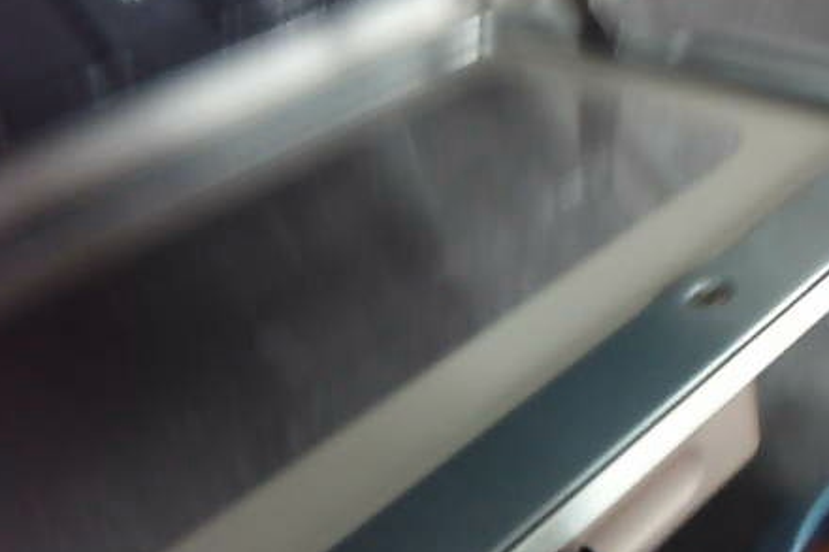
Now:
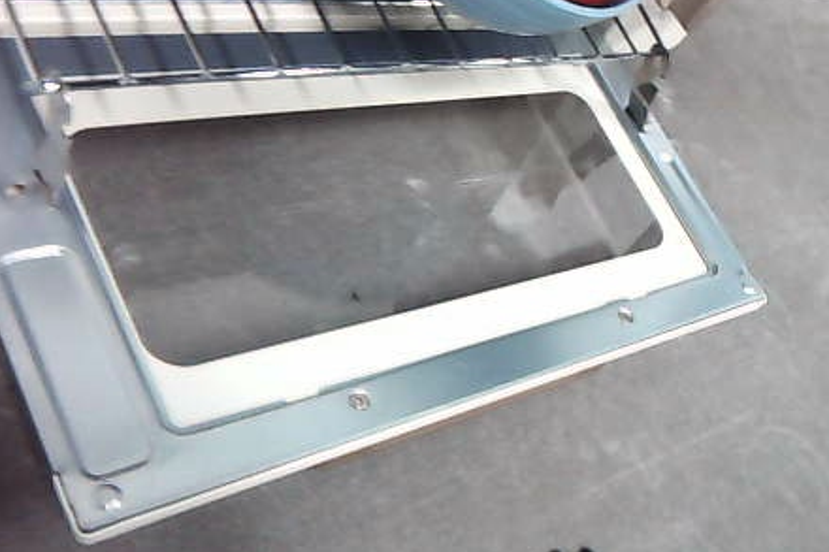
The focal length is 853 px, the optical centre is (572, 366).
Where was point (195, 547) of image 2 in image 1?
out of view
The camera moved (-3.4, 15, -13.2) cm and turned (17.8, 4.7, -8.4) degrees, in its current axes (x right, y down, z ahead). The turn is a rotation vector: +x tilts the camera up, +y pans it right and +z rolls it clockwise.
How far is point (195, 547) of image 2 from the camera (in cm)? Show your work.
Same point in image 1: out of view, so can't triangulate
Estimated depth ≈ 27.5 cm
